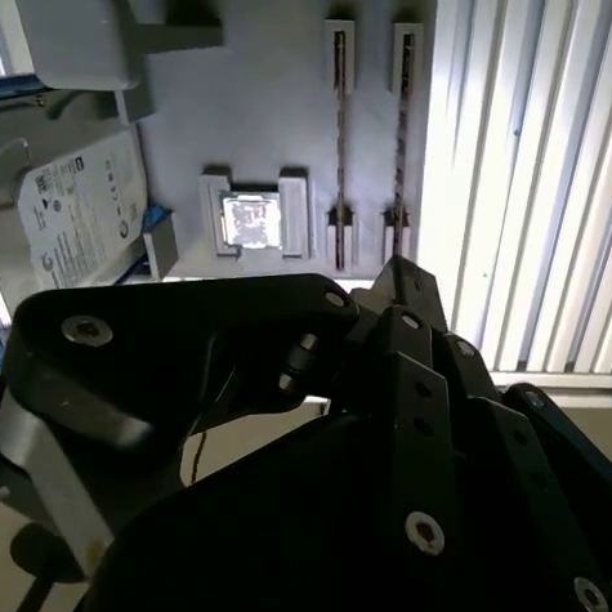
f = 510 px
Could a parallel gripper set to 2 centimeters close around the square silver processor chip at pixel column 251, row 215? no
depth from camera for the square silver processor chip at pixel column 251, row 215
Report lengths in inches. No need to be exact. About 12 inches from the camera.
